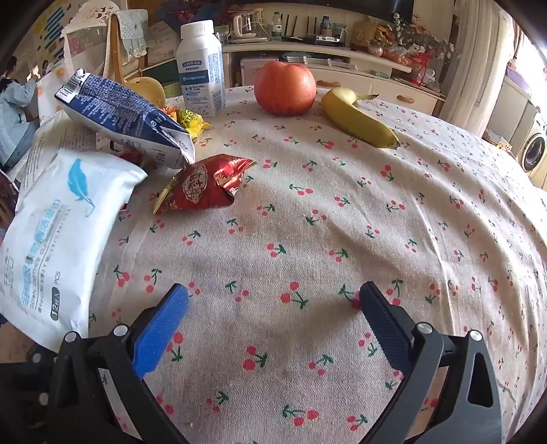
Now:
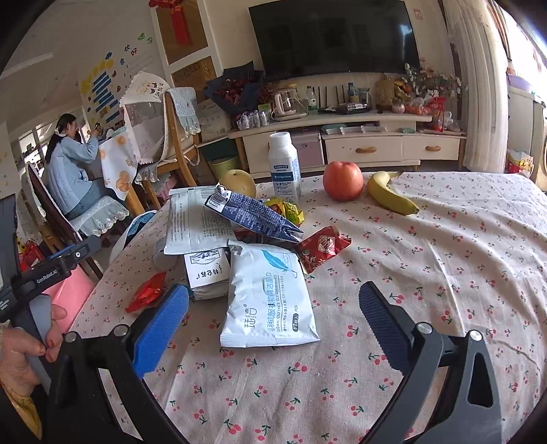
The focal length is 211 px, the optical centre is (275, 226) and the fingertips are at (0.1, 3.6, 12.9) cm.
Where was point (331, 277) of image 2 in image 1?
[230, 238]
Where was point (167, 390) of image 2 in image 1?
out of view
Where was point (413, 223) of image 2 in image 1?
[390, 162]
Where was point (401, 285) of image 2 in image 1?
[364, 270]
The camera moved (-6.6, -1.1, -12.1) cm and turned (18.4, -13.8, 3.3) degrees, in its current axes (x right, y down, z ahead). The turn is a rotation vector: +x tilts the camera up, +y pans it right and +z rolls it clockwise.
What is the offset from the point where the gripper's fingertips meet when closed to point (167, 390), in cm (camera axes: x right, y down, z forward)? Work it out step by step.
In image 1: out of view, so can't triangulate
Depth ≈ 15.4 cm
Right of the camera ≈ -11.8 cm
Down from the camera ≈ 18.0 cm
Offset = (right, down, depth) - fingertips = (-11.8, 18.0, 15.4) - (0.1, 3.6, 12.9) = (-11.9, 14.4, 2.5) cm
Between the fingers? no
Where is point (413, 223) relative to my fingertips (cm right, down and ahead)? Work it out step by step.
In image 1: (390, 162)
Lens distortion: too large to triangulate
Depth ≈ 27.8 cm
Right of the camera ≈ 21.7 cm
Down from the camera ≈ -0.4 cm
Offset = (right, down, depth) - fingertips = (21.7, -0.4, 27.8) - (0.1, 3.6, 12.9) = (21.6, -4.0, 14.9) cm
Between the fingers? no
